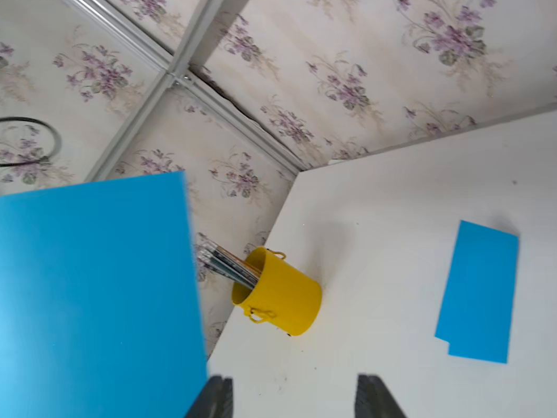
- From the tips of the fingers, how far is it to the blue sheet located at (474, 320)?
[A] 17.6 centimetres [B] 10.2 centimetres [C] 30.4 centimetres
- [C]
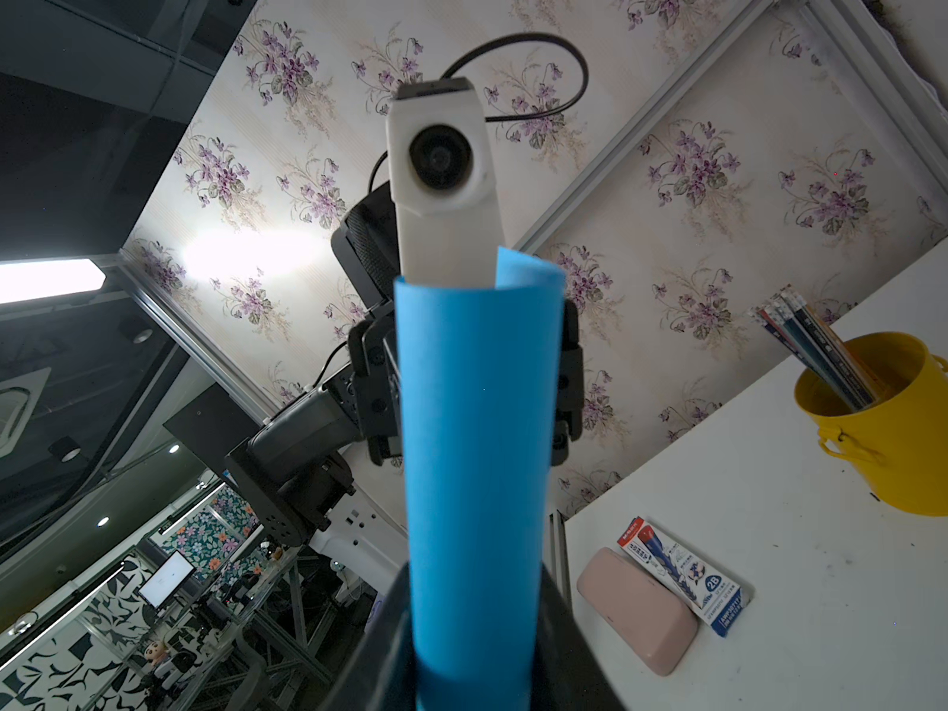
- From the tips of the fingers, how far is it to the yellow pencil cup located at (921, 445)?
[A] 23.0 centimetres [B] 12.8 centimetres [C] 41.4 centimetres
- [C]
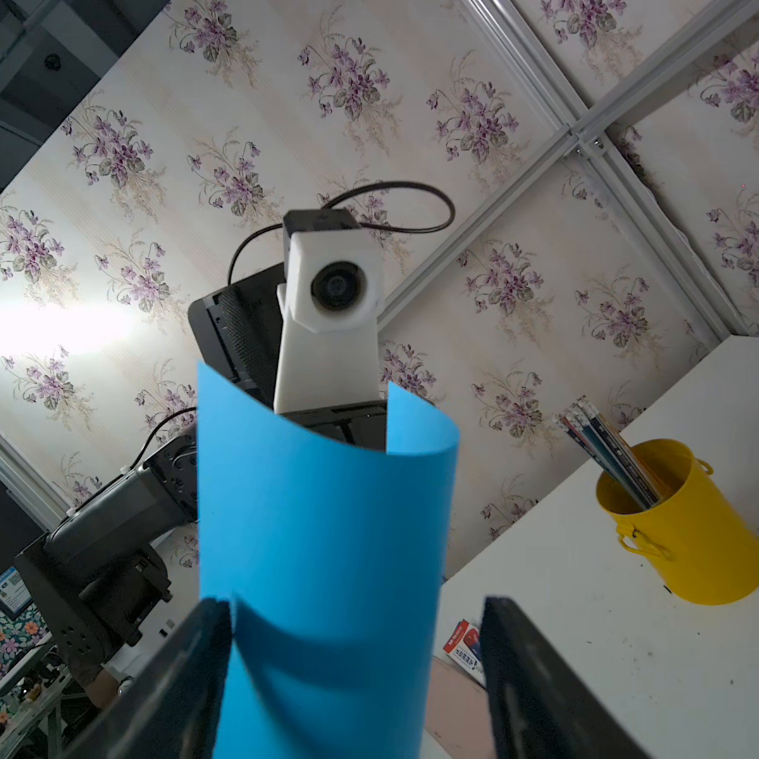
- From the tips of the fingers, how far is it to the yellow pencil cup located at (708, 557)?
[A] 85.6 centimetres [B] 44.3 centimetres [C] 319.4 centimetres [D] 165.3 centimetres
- [B]
